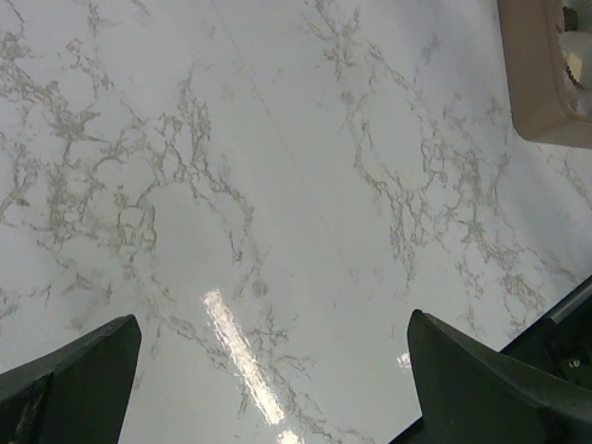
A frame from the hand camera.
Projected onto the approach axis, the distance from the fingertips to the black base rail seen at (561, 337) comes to 16.9 cm.
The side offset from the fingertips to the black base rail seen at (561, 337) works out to 29.3 cm right.
